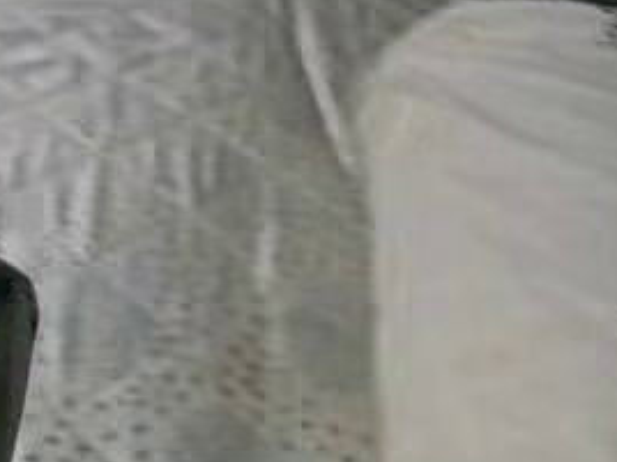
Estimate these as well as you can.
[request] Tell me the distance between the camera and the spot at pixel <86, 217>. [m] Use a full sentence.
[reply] Along the camera's viewing axis, the spot at pixel <86, 217> is 0.688 m out.
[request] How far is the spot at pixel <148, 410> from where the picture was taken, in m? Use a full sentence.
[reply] The spot at pixel <148, 410> is at a depth of 0.560 m.
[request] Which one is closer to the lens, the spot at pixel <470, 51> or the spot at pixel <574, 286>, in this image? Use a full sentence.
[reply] Comparing the spot at pixel <470, 51> with the spot at pixel <574, 286>, the nearer to the camera is the spot at pixel <574, 286>.
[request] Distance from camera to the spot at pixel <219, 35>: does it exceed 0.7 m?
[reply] yes
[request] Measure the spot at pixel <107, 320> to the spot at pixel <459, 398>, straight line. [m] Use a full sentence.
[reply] The Euclidean distance from the spot at pixel <107, 320> to the spot at pixel <459, 398> measures 0.257 m.
